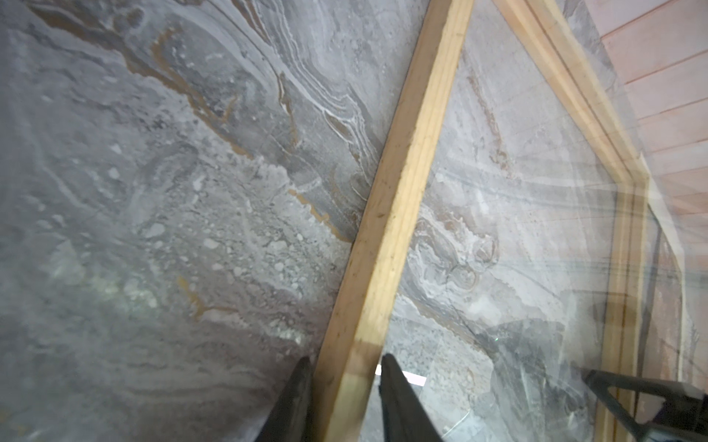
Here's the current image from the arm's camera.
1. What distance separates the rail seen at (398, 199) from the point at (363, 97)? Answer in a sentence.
They're about 5.2 centimetres apart.
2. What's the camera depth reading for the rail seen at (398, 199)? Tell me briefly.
About 10.1 centimetres.
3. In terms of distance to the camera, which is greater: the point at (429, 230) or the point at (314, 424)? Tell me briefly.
The point at (429, 230).
